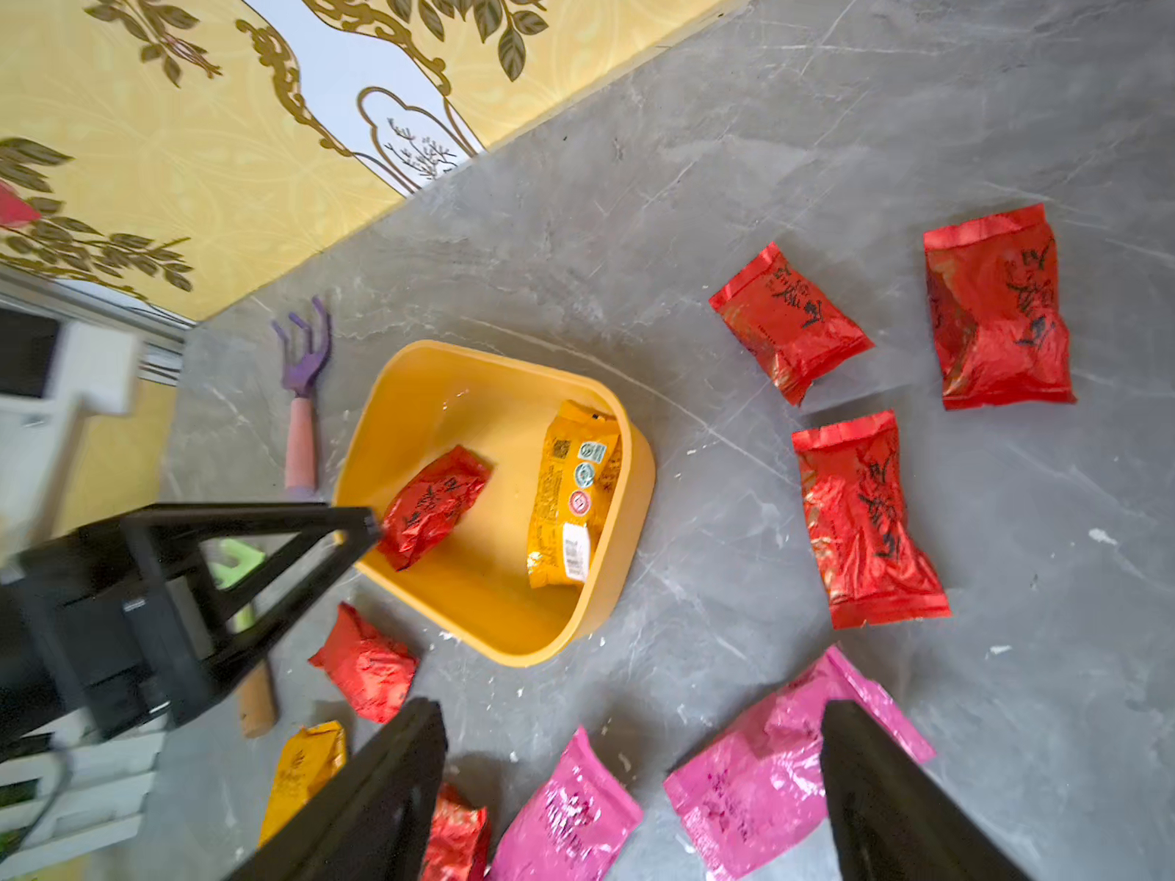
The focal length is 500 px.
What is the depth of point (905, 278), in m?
0.302
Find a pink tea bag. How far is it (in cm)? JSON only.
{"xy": [747, 796], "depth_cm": 24.4}
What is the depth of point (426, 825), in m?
0.090
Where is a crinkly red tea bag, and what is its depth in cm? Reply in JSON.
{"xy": [991, 258], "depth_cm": 25.5}
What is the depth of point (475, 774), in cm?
35.2
